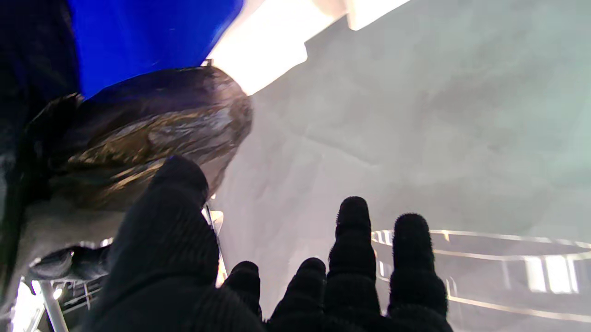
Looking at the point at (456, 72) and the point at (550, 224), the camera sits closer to the point at (550, 224).
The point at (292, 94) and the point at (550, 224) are 556 millimeters apart.
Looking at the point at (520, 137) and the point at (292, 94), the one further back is the point at (292, 94).
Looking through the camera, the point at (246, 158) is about 858 millimeters away.
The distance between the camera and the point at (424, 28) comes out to 449 millimeters.
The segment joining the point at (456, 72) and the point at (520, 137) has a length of 144 millimeters.
